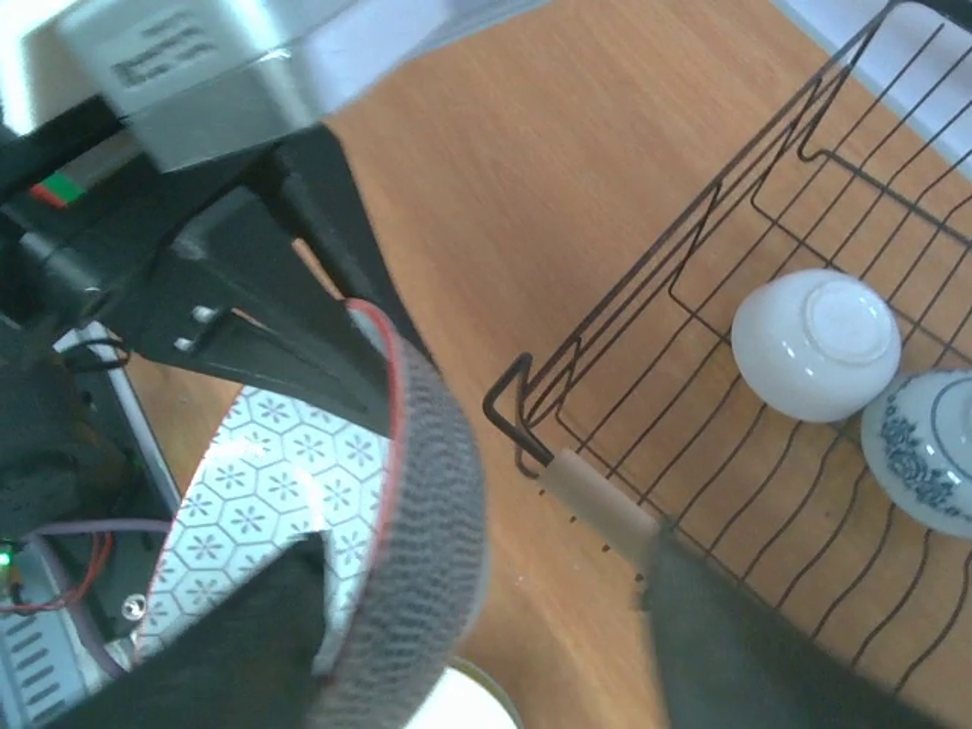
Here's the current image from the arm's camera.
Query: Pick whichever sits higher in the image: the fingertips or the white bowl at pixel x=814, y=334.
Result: the white bowl at pixel x=814, y=334
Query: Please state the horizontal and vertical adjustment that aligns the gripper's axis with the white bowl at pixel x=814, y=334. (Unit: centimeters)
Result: 21.5 centimeters right and 8.2 centimeters down
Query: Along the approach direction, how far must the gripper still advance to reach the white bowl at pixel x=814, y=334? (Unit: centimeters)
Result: 28.8 centimeters
